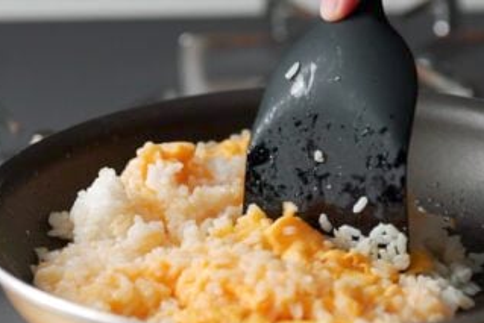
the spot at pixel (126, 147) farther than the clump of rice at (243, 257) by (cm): 11
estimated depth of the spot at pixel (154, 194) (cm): 72
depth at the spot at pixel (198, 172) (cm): 74
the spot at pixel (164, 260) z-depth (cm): 67
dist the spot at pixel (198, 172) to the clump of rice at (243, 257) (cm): 9
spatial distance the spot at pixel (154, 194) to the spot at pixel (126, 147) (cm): 5
